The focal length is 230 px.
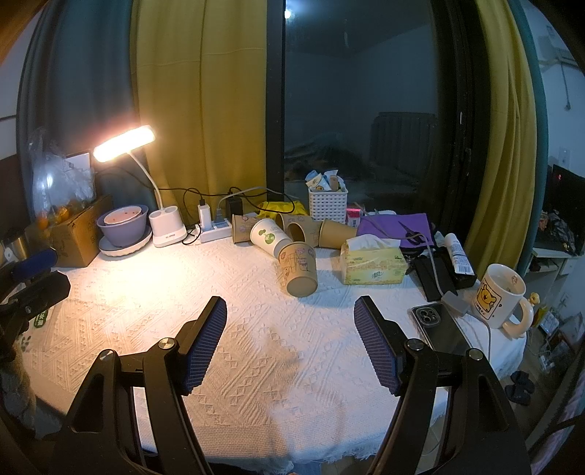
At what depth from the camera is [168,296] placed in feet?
1.214

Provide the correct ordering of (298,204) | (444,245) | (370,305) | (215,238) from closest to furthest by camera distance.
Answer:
(370,305), (444,245), (215,238), (298,204)

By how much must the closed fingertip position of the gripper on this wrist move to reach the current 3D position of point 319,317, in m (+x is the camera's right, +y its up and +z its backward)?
(0.046, -0.087, -0.209)

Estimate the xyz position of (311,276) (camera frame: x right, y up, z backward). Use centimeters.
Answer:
(3.5, -6.0, -35.8)

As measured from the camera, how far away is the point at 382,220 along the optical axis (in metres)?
0.567

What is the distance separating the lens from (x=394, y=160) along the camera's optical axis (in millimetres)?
798

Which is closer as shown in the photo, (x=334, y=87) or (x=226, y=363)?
(x=226, y=363)

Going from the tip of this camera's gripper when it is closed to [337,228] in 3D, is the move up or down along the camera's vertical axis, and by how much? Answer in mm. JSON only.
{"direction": "up", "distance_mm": 61}

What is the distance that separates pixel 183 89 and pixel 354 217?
1.840ft

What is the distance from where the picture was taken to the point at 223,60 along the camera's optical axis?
39.7cm

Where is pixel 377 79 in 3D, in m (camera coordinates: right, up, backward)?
(0.315, 0.574, -0.613)

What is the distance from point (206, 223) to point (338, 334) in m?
0.430

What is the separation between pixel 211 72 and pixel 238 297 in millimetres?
514

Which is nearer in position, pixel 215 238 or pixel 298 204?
pixel 215 238

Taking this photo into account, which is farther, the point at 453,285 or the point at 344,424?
the point at 453,285

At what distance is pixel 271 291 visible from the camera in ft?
1.297

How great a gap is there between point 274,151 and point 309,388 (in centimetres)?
58.0

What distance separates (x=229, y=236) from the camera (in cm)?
58.5

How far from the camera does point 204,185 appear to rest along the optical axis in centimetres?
58.1

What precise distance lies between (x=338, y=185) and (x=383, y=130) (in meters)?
0.382

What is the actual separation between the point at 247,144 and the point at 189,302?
39.8cm

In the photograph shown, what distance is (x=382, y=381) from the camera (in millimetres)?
70

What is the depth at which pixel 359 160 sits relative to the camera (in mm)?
747

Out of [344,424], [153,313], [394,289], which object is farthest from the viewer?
[394,289]

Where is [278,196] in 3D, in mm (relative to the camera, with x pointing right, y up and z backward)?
(-34, 129, -674)

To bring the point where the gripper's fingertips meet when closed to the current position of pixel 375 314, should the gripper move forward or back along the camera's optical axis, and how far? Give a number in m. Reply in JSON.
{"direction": "back", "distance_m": 0.034}

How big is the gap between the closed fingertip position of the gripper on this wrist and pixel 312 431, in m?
0.182
